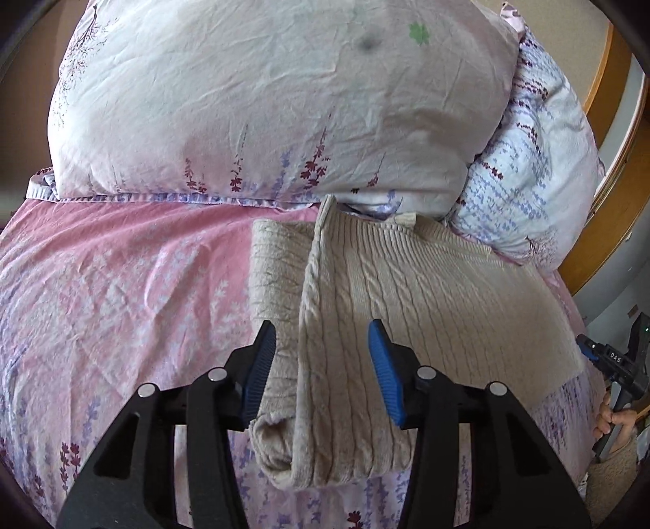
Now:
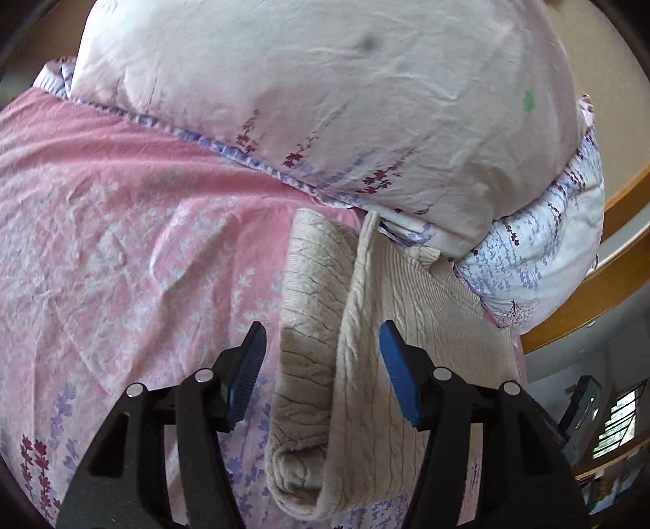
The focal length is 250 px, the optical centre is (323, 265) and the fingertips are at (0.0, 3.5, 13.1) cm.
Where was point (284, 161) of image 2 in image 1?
[231, 188]
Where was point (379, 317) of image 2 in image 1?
[346, 282]
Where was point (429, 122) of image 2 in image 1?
[323, 102]
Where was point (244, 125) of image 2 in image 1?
[186, 174]
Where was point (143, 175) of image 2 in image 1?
[128, 238]
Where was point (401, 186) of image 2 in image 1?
[336, 167]
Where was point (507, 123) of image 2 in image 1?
[404, 63]
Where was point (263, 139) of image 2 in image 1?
[204, 178]
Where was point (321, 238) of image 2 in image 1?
[271, 238]
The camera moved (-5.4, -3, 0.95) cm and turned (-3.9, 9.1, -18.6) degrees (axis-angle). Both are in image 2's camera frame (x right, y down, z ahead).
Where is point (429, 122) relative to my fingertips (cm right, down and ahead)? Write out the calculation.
In image 1: (323, 102)
Lens distortion: too large to triangulate
Estimated depth ≈ 13.5 cm
Right of the camera ≈ 7.0 cm
Down from the camera ≈ -9.5 cm
From the fingertips = (right, down, depth) - fingertips = (7.0, -9.5, 13.5) - (0.0, 3.5, 13.1) = (7.0, -13.0, 0.4) cm
If I closed now, would that point be between the fingertips? no
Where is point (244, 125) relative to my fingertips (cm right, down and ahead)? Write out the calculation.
In image 1: (186, 174)
Lens distortion: too large to triangulate
Estimated depth ≈ 13.7 cm
Right of the camera ≈ -5.1 cm
Down from the camera ≈ -9.0 cm
From the fingertips = (right, down, depth) - fingertips = (-5.1, -9.0, 13.7) - (0.0, 3.5, 13.1) = (-5.1, -12.5, 0.6) cm
If I closed now, would that point be between the fingertips? no
